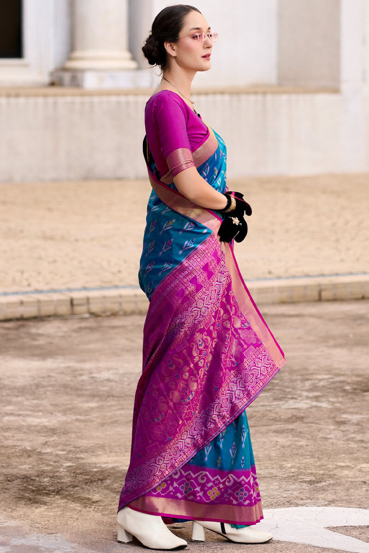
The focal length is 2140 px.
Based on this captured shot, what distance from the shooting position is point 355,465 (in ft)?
28.1

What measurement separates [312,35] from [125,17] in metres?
3.14

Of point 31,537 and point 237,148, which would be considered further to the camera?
point 237,148

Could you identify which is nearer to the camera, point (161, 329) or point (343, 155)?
point (161, 329)

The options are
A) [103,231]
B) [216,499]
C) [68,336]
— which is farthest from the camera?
[103,231]

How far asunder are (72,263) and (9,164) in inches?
420

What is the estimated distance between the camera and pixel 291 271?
1734 centimetres

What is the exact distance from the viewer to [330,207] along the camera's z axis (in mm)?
25356

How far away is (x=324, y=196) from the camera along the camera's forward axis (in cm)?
2726

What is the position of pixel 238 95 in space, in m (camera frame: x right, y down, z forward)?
(0.77, -2.56, 30.32)

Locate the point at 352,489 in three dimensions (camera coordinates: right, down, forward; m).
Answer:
(0.63, 0.80, 8.04)

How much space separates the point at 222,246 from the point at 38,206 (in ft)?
59.5

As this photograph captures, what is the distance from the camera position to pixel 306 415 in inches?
396

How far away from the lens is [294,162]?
104ft

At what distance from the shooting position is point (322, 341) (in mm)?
13302

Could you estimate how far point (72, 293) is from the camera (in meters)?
15.3

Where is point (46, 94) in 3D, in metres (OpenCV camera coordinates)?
(-1.87, -2.47, 28.93)

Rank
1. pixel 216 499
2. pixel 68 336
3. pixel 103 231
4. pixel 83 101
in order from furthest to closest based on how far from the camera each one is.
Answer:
1. pixel 83 101
2. pixel 103 231
3. pixel 68 336
4. pixel 216 499

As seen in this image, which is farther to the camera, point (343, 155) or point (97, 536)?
point (343, 155)

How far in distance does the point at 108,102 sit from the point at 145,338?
876 inches

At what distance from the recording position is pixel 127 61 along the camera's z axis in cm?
3384

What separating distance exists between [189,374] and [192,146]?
72 cm

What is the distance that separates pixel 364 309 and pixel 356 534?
8.34 metres
